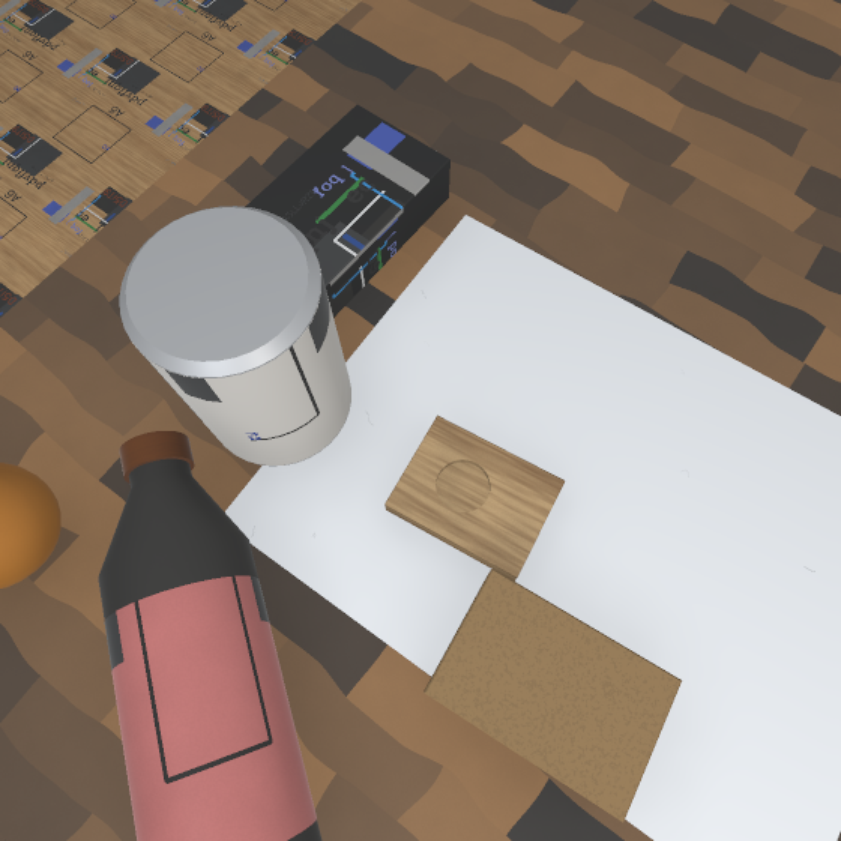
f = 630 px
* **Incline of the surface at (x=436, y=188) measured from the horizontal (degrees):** 90°
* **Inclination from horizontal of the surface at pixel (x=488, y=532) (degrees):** 0°
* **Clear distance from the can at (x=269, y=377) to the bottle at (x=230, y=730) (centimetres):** 1 centimeter
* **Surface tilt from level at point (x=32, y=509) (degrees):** 67°
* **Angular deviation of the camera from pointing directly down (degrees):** 22°
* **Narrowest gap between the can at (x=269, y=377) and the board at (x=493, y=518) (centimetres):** 4 centimeters
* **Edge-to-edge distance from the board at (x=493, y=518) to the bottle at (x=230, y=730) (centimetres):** 6 centimeters
